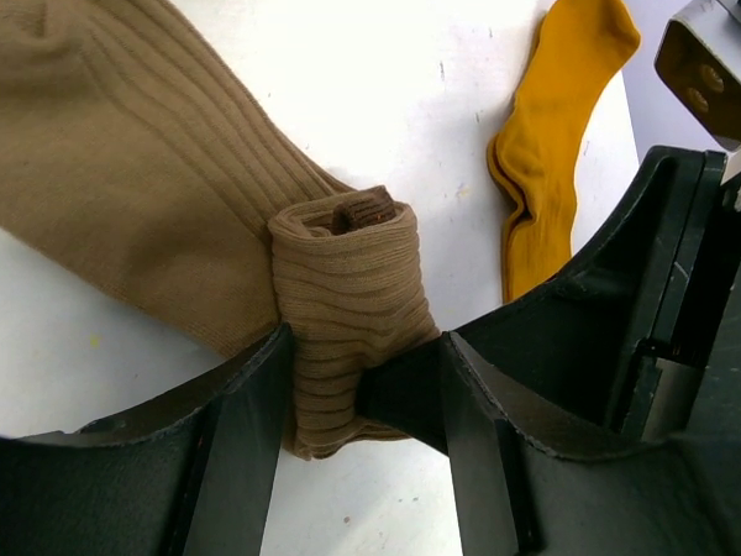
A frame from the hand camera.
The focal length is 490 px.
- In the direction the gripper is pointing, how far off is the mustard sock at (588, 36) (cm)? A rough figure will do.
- 27 centimeters.
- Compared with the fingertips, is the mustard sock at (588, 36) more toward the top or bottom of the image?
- Top.
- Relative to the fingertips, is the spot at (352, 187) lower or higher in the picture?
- Higher.
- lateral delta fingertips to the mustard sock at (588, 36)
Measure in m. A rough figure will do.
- Right by 0.14 meters.
